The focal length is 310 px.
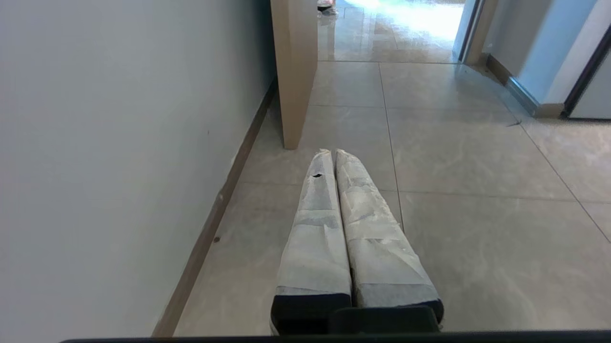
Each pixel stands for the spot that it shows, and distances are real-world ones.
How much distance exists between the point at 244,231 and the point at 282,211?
0.145m

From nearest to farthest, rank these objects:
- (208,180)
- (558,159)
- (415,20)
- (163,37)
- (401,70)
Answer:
1. (163,37)
2. (208,180)
3. (558,159)
4. (401,70)
5. (415,20)

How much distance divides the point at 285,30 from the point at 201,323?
0.896 meters

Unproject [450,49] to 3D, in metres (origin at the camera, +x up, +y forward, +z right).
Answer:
(0.903, 2.199, 1.032)

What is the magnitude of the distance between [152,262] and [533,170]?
1339 millimetres

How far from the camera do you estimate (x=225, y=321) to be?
78.4 centimetres

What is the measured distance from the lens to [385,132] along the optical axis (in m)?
1.423

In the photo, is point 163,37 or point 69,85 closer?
point 69,85

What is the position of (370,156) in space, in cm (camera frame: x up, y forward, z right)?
(8.1, 128.2, 26.6)

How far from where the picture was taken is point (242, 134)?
4.128 ft

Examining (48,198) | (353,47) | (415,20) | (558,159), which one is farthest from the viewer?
(415,20)

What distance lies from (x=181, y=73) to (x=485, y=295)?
0.964 m

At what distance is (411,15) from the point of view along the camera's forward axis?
9.514 ft

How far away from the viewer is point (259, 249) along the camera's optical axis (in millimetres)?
947

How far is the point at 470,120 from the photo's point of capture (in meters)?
1.477

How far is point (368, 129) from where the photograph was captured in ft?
4.724

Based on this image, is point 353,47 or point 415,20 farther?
point 415,20

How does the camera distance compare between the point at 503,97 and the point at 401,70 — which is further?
the point at 401,70

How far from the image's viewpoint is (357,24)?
8.945 ft

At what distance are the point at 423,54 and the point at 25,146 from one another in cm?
226.1

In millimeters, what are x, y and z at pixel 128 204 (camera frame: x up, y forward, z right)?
(-52, 589, -335)

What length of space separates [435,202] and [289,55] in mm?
711

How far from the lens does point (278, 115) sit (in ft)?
5.094
